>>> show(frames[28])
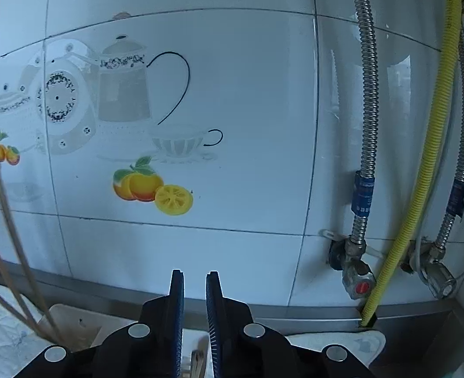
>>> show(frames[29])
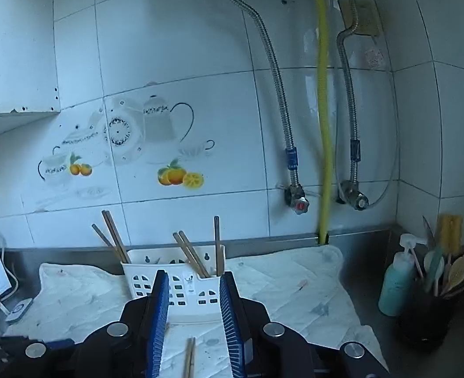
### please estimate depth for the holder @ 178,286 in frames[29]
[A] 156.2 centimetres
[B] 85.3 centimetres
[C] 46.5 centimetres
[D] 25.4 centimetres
C

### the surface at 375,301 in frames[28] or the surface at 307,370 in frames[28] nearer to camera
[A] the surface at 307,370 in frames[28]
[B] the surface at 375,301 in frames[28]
A

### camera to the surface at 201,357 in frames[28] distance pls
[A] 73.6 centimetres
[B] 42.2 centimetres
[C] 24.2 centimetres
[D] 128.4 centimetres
C

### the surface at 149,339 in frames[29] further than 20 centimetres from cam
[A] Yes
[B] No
B

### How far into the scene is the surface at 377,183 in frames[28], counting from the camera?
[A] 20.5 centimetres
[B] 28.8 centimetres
B

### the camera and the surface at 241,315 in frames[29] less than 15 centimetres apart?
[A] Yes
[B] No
A

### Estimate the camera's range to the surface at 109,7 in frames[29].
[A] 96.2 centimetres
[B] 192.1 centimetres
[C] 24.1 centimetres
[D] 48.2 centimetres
D

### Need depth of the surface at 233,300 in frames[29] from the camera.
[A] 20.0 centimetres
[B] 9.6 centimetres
B

